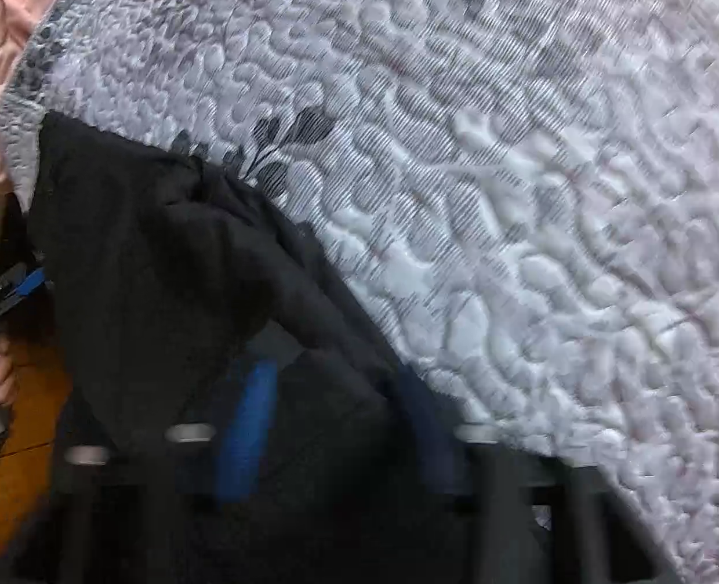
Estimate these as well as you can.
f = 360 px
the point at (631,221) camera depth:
4.9 in
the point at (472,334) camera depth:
6.0 in
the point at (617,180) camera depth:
4.9 in
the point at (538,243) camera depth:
5.6 in
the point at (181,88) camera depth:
8.3 in
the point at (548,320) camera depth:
5.6 in
